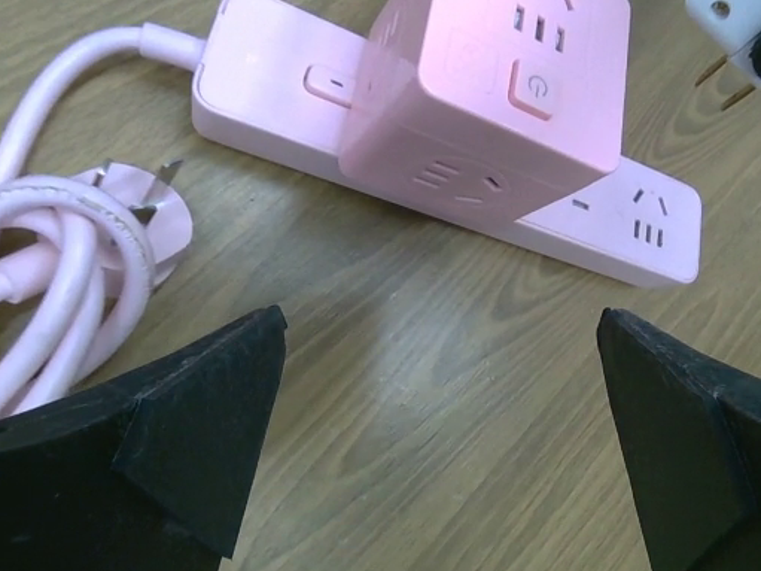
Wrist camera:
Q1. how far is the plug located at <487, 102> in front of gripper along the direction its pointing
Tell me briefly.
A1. 30mm forward.

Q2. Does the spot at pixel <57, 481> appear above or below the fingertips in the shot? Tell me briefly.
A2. The spot at pixel <57, 481> appears below the fingertips in the shot.

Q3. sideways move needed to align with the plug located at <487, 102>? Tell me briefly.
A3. 11mm right, more or less.

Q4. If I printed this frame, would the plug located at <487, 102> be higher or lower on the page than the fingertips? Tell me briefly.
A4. In the frame, the plug located at <487, 102> appears higher than the fingertips.

